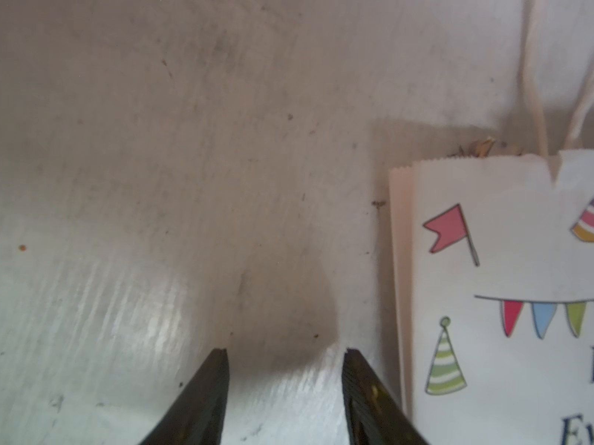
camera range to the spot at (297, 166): 94 millimetres.
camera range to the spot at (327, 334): 103 millimetres.
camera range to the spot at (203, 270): 91 millimetres.
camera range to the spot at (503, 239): 105 millimetres.
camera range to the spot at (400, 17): 95 millimetres.
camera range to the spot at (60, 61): 78 millimetres.
